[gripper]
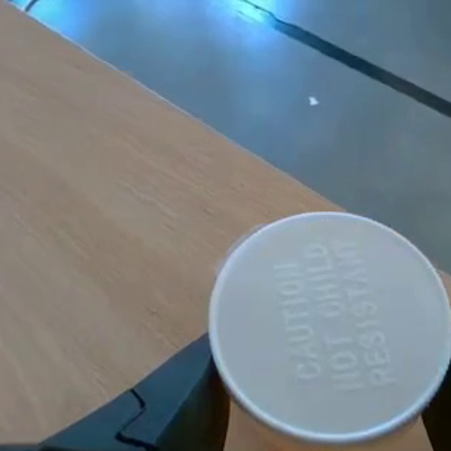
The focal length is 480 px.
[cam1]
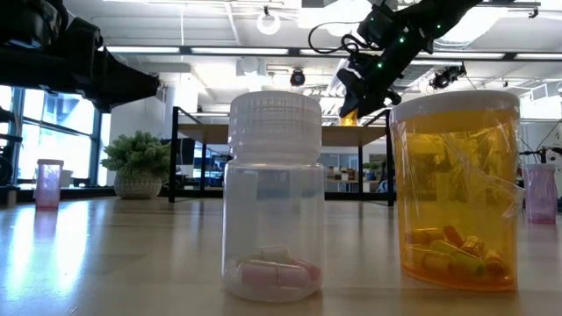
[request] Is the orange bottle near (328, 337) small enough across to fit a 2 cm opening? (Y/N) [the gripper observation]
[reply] N.
